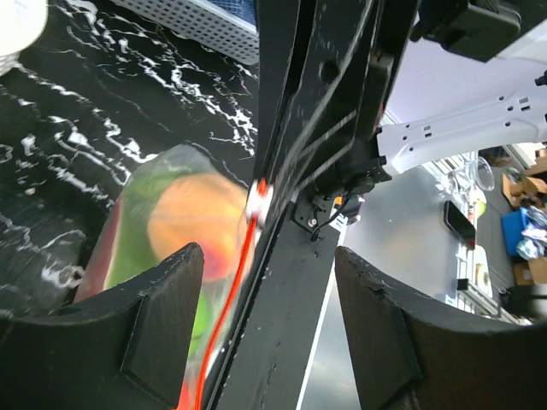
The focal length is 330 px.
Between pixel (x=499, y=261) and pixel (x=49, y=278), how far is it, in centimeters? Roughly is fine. 341 centimeters.
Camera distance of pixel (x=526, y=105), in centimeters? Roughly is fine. 37 centimeters.
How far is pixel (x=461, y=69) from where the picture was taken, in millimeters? 653 millimeters.
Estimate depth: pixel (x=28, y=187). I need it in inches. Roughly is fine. 14 inches.
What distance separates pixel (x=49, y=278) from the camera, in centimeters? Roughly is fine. 34 centimeters.
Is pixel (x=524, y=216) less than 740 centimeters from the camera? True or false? True.
